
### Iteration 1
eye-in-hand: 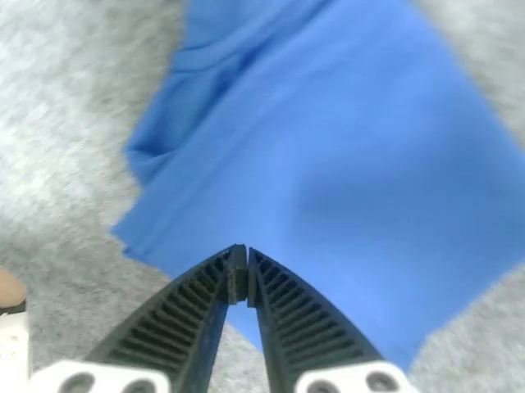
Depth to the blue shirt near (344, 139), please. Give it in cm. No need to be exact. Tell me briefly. 17 cm.

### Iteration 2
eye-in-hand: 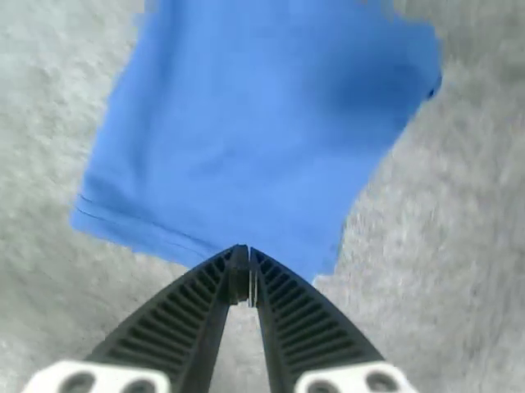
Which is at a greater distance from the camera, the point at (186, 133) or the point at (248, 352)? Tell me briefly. the point at (248, 352)
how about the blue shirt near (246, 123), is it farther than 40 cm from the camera no
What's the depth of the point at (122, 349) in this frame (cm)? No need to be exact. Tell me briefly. About 8 cm from the camera.
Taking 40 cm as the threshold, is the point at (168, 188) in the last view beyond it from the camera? no
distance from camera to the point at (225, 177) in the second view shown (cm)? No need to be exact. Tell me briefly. The depth is 22 cm.
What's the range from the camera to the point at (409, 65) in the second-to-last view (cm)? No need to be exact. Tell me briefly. Roughly 16 cm from the viewpoint.
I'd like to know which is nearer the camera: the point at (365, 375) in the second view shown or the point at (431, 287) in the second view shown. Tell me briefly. The point at (365, 375) in the second view shown is closer.
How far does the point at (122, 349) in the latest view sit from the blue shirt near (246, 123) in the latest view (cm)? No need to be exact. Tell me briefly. It comes to 15 cm.
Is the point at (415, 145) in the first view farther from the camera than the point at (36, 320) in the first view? no
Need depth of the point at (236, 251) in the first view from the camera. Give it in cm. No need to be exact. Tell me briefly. The depth is 13 cm.
